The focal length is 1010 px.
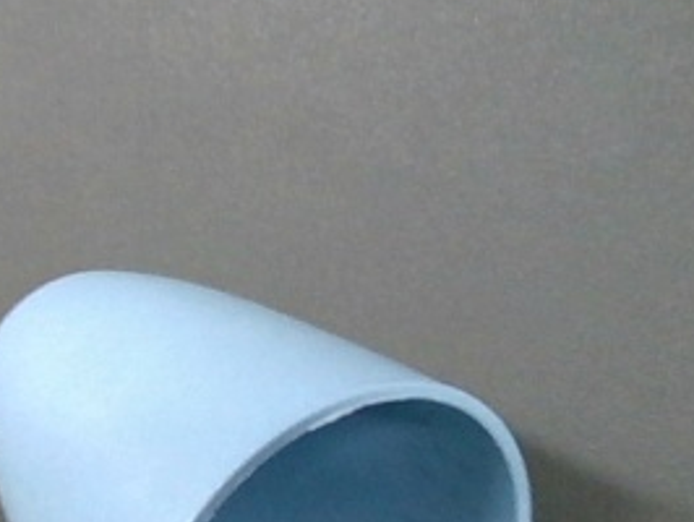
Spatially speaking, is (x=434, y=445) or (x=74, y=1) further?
(x=74, y=1)

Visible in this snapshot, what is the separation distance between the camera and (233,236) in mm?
248

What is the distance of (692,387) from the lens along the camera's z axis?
20.8cm

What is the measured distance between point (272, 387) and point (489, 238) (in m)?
0.09

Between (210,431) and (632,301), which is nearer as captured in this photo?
(210,431)

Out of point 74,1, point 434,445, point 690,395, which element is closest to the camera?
point 434,445

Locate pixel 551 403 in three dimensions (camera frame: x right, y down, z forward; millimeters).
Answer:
(41, 30, 217)

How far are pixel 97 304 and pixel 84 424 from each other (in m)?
0.03

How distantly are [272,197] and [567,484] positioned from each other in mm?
93

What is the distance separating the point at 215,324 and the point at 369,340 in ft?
0.20

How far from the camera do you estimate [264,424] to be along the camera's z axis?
14.6 centimetres

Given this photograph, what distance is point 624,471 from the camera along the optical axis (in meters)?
0.21

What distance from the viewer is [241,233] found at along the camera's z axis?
24.8cm

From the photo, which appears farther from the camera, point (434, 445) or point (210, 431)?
point (434, 445)

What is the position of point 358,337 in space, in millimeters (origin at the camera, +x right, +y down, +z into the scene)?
(2, 18, 234)

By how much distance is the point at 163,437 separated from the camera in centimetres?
15.2

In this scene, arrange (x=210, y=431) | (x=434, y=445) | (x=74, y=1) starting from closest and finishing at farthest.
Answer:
1. (x=210, y=431)
2. (x=434, y=445)
3. (x=74, y=1)

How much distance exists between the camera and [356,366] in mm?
163

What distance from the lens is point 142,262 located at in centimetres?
25.8

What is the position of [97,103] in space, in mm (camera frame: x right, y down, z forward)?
(-67, -43, 267)

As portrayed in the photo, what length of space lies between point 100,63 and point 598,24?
126 mm

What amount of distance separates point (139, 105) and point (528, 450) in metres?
0.13

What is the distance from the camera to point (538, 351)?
8.63 inches
